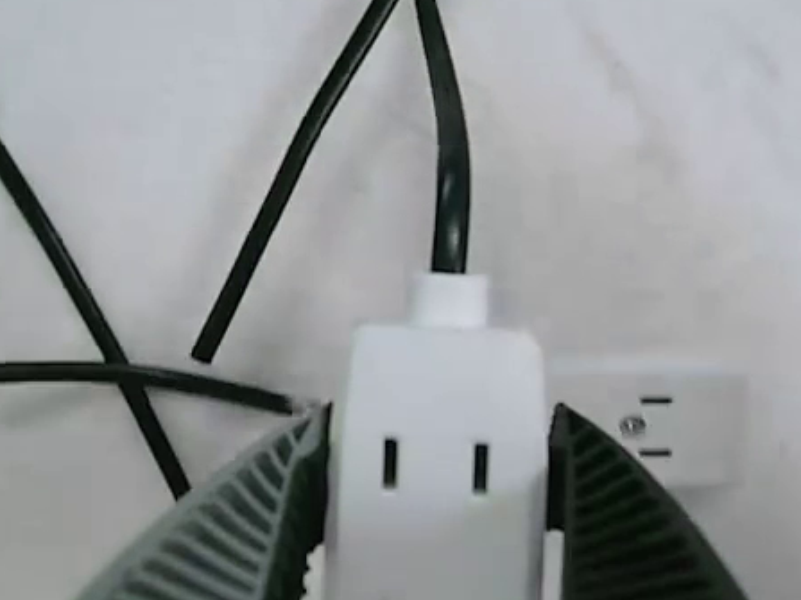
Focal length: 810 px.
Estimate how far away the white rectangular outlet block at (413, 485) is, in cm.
11.3
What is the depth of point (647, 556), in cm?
9.6
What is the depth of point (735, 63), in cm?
16.2
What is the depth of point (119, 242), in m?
0.179
